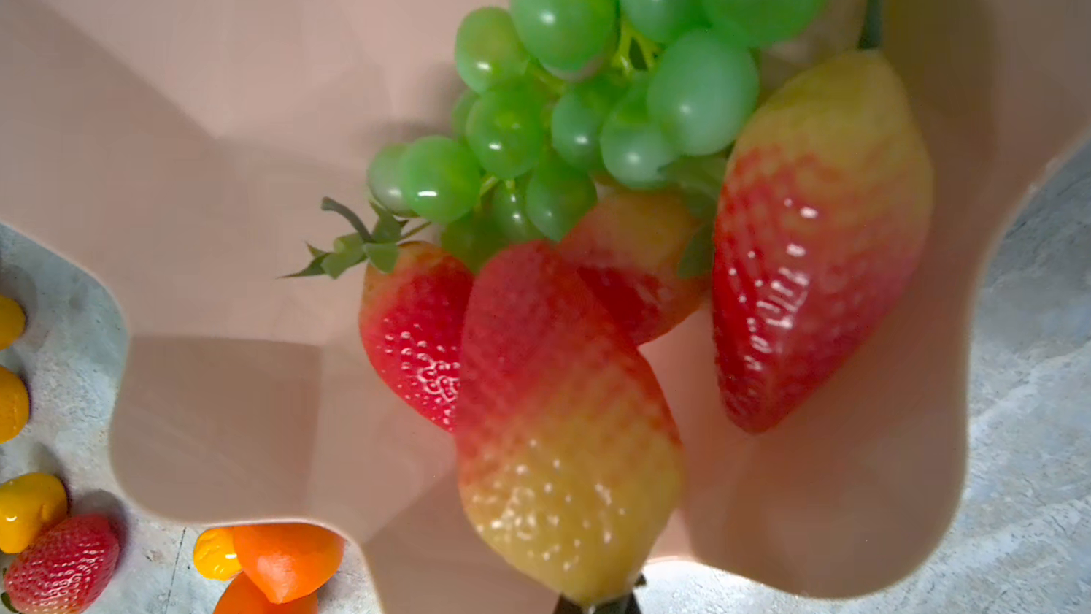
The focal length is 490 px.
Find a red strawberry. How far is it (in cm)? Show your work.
Location: (60, 571)
Opposite edges: (36, 538), (94, 600)
Size in the image = √((94 - 36)² + (600 - 538)²) = 85 px
Real size ≈ 3.8 cm
Depth = focal length · real size / size in the image = 490 · 3.8 / 85 = 21.9 cm
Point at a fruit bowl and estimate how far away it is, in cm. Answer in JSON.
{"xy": [191, 66], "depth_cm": 14.2}
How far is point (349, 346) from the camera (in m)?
0.158
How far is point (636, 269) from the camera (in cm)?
9.6
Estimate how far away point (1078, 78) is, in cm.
7.1
